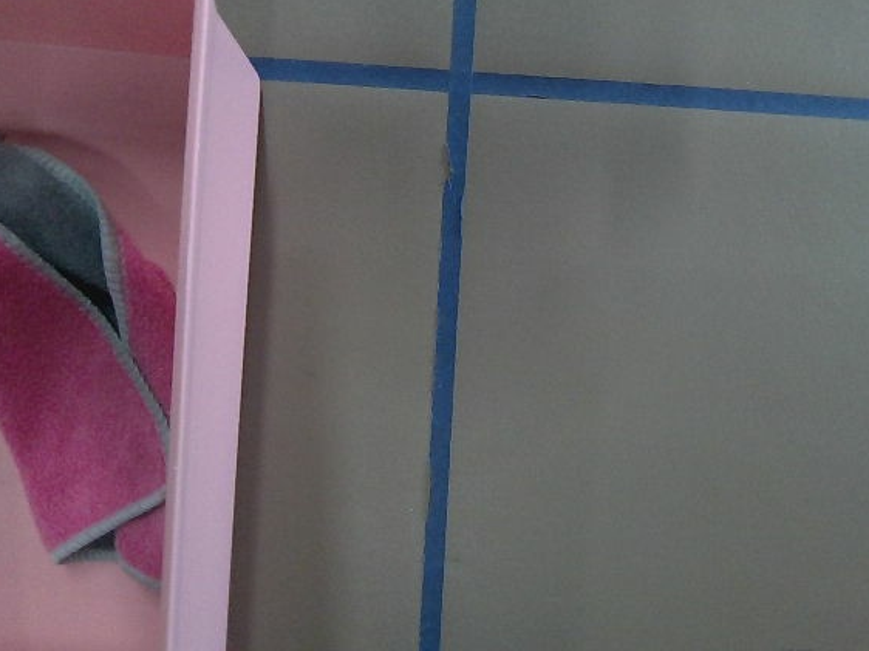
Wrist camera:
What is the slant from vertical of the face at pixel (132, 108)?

89 degrees

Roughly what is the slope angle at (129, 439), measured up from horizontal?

24 degrees

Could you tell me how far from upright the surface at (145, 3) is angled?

5 degrees

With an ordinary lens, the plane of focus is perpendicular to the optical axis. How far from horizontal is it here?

8 degrees

